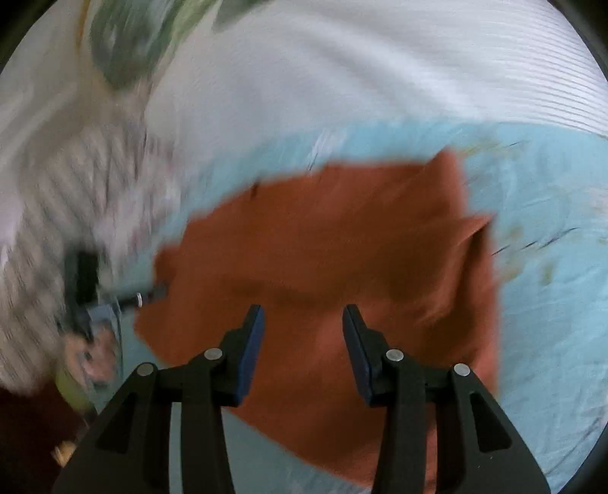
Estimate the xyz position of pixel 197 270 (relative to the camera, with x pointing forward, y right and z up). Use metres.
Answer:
(0.312, -0.149, -0.028)

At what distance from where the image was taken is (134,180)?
0.658m

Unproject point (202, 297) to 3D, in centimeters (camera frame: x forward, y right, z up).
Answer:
(27.0, -12.4, -5.8)

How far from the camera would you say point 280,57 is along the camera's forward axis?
11.03 inches

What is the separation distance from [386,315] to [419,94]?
30.0cm

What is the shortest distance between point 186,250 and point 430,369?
393 mm

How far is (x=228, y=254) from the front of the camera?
30.2 centimetres

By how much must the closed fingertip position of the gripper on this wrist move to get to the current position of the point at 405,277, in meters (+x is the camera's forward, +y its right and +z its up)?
(0.026, 0.073, 0.018)

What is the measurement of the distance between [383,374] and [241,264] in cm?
23.2

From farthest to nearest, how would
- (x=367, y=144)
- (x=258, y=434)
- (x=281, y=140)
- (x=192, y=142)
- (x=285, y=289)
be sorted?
(x=192, y=142) → (x=281, y=140) → (x=367, y=144) → (x=285, y=289) → (x=258, y=434)

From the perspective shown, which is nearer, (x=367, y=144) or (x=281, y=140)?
(x=367, y=144)

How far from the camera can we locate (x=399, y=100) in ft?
0.869

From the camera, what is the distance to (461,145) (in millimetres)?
209

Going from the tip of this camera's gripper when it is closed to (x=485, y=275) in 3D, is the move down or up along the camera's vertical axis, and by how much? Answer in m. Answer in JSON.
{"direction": "up", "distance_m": 0.021}

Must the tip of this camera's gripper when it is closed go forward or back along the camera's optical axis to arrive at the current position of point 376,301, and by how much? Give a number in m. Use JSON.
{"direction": "forward", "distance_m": 0.032}

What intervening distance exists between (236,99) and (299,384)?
0.476 metres

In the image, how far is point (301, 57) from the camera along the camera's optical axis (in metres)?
0.270

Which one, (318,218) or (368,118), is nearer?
(318,218)

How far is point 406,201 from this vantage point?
0.194m

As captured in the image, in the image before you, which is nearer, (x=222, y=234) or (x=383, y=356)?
(x=383, y=356)

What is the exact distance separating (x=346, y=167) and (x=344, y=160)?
4.7cm

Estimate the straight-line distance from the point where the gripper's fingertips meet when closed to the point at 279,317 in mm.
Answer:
80

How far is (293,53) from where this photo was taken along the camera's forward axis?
0.879 ft

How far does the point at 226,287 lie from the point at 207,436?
229 millimetres

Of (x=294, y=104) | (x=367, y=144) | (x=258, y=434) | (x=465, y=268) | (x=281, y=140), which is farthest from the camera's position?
(x=281, y=140)

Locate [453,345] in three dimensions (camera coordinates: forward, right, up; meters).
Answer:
(0.106, 0.088, -0.055)

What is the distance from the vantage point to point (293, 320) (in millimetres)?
193
